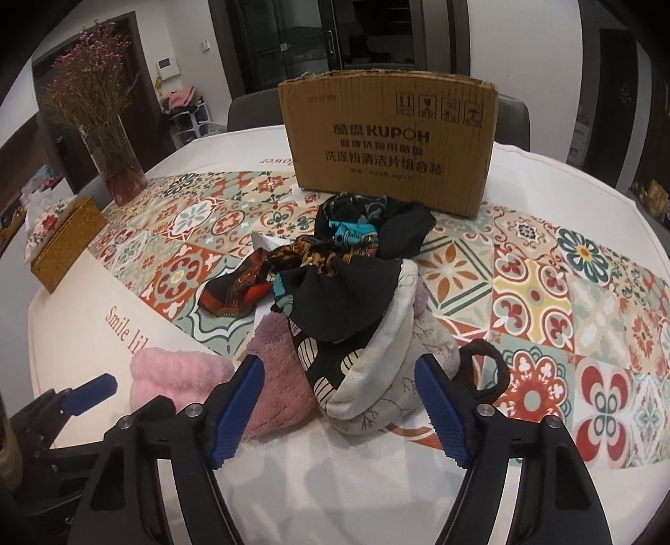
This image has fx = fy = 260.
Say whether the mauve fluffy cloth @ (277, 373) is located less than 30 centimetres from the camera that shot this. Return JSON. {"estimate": true}
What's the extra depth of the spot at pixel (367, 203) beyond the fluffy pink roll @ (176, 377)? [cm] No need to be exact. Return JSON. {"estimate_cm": 8}
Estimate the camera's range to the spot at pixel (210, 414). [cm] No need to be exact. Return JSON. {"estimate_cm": 7}
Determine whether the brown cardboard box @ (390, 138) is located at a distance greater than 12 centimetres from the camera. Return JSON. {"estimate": true}
